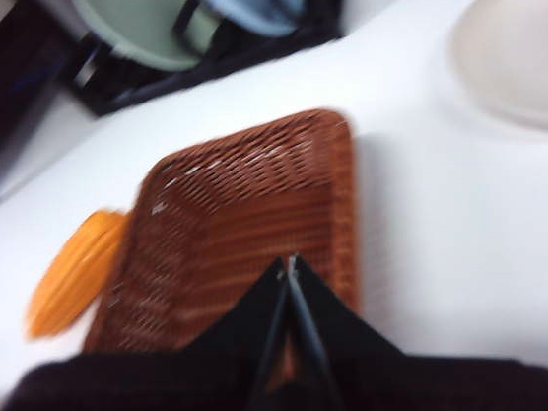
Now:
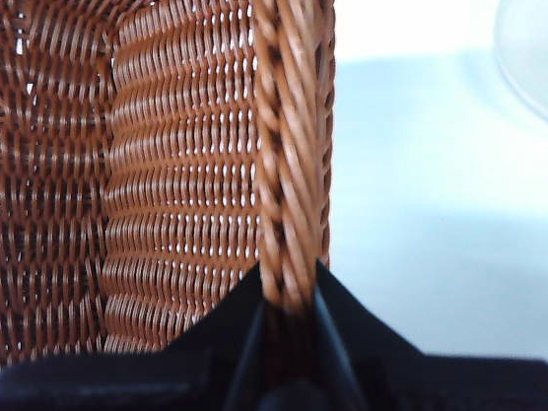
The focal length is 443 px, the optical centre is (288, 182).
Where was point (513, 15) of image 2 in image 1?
[464, 48]
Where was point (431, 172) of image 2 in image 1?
[419, 197]
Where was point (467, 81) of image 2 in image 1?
[438, 113]
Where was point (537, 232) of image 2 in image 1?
[539, 227]
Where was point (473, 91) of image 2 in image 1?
[445, 120]
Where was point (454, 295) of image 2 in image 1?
[467, 310]
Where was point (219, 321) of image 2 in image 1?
on the gripper
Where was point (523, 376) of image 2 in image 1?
on the gripper
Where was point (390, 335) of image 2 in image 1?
on the gripper
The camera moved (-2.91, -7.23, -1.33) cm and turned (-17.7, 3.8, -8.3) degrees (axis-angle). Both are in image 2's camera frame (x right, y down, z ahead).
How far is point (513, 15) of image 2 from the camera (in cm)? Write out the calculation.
Match in image 1: (464, 48)
Lens distortion: small
Without the rotation = (464, 48) rotated by (17.7, -3.8, 8.3) degrees = (484, -85)
Shift in y = -85 − 15 = -100 px
Pixels from centre = -85 − 182 = -267 px
Depth = (focal length × move down − pixels from centre × move ahead) ÷ shift = (443 × (-7.23) − (-267) × (-1.33)) ÷ (-100) = (-3202.89 − 355.11) ÷ (-100) = -3558 ÷ (-100) = 35.6 cm
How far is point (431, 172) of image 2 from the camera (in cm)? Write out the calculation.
Match in image 1: (419, 197)
Lens distortion: small
Without the rotation = (419, 197) rotated by (17.7, -3.8, 8.3) degrees = (398, 76)
Shift in y = 76 − 172 = -96 px
Pixels from centre = 76 − 182 = -106 px
Depth = (focal length × move down − pixels from centre × move ahead) ÷ shift = (443 × (-7.23) − (-106) × (-1.33)) ÷ (-96) = (-3202.89 − 140.98) ÷ (-96) = -3343.87 ÷ (-96) = 34.8 cm
